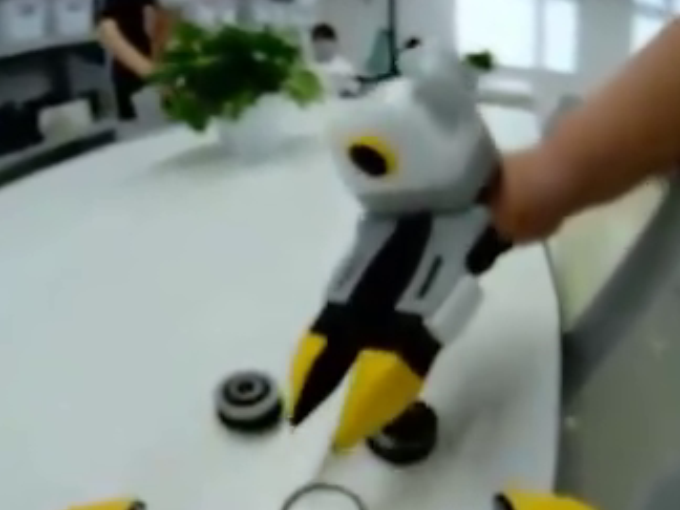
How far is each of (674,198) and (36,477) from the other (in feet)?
1.533

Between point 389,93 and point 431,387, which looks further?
point 431,387

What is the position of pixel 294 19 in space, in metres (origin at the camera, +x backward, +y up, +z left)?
(-3.905, 2.294, 0.401)

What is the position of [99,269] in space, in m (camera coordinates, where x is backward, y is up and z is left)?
(-0.454, -0.012, 0.271)

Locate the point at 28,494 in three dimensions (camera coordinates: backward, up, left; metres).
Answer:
(-0.190, -0.139, 0.185)

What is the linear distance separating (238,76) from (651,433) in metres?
0.827

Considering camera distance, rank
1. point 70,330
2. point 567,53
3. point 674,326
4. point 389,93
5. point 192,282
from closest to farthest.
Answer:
point 389,93 → point 674,326 → point 70,330 → point 192,282 → point 567,53

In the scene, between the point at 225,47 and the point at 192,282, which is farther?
the point at 225,47

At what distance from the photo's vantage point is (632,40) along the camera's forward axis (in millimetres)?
3698

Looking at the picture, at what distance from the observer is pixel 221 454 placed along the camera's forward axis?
0.234 m

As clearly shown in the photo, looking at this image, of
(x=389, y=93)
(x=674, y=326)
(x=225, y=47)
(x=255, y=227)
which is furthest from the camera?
(x=225, y=47)

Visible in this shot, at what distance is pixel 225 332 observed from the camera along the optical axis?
0.345 metres

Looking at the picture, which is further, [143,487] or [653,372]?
[653,372]

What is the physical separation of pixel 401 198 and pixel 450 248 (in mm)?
39

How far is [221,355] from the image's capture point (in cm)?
31.9

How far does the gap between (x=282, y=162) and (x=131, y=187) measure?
286 mm

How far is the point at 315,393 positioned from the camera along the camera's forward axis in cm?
22.0

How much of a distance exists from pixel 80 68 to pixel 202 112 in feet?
7.492

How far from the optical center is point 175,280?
42.5 cm

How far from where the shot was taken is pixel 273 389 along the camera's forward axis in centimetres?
26.2

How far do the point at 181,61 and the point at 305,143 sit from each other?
33.1 cm

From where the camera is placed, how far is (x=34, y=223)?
2.018ft

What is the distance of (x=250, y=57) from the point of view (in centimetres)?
77.7
